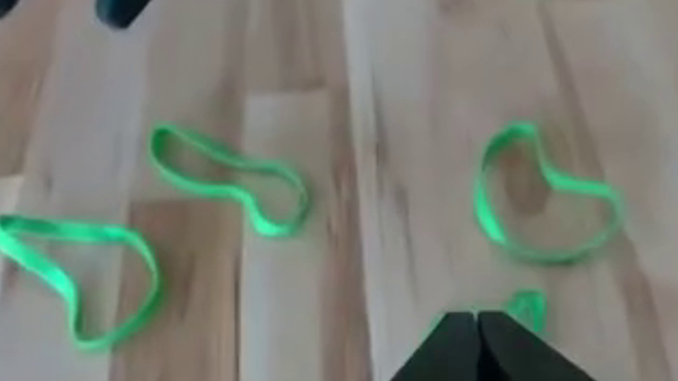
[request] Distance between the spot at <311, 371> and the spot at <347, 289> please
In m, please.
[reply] They're about 0.032 m apart.
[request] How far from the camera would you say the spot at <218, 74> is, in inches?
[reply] Close to 12.3 in.
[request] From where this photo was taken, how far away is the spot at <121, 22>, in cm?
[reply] Depth: 21.3 cm.
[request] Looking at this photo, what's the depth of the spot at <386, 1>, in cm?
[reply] Its depth is about 32.9 cm.
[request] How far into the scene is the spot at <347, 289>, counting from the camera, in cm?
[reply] 24.6 cm, roughly.
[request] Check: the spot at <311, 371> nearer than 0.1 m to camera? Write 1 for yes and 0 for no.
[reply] 0
